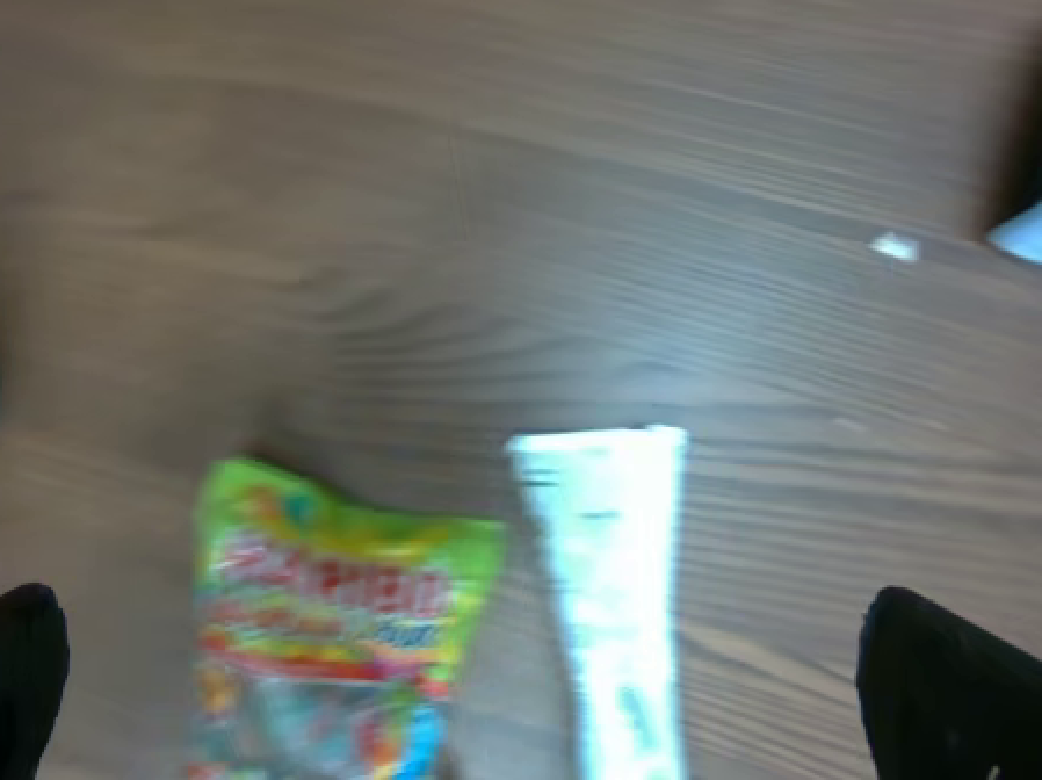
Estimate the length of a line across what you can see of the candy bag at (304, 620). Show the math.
Real span ~ 12.8 cm
Endpoints: (201, 619), (474, 624)
Span in pixels = sqrt((474 - 201)**2 + (624 - 619)**2) = 273 px
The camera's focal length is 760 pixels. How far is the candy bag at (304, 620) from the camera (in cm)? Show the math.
Distance from the camera = focal length * real span / span in pixels = 760 * 12.8 / 273 = 35.6 cm
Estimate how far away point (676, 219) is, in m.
0.373
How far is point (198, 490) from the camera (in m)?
0.386
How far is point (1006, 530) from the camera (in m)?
0.361
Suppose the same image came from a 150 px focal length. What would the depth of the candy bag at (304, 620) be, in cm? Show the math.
Distance from the camera = focal length * real span / span in pixels = 150 * 12.8 / 273 = 7.0 cm
